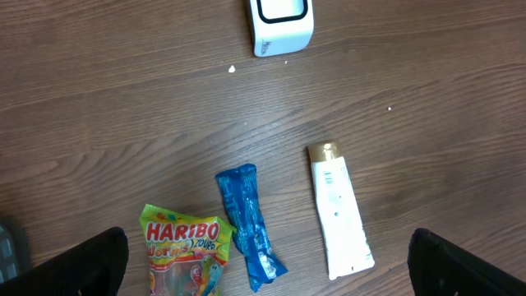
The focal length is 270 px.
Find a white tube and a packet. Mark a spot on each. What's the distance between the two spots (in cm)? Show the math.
White tube: pixel (349, 256), depth ≈ 41.3 cm
Packet: pixel (186, 238), depth ≈ 36.3 cm
Difference in the image plane ≈ 24.2 cm
Depth difference = 41.3 - 36.3 = 5.0 cm
Total distance = sqrt(difference in the image plane^2 + depth difference^2) = sqrt(24.2^2 + 5.0^2) = 24.7 cm
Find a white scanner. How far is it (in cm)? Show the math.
Pixel: (282, 17)
Opposite edges: (251, 28), (313, 28)
Apparent span = 313 - 251 = 62 px
Physical span ≈ 9.0 cm
Depth = focal length * physical span / apparent span = 270 * 9.0 / 62 = 39.2 cm
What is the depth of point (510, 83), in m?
0.496
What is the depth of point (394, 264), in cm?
44.1
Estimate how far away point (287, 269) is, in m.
0.416
